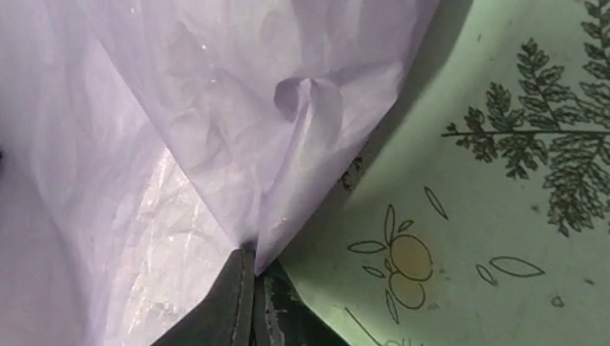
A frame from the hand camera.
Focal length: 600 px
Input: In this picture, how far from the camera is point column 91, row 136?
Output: 7.7 inches
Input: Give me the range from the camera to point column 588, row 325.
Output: 3.9 inches
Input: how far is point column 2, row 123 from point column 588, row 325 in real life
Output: 8.4 inches
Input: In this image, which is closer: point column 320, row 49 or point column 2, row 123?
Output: point column 320, row 49
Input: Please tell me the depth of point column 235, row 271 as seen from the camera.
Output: 4.8 inches
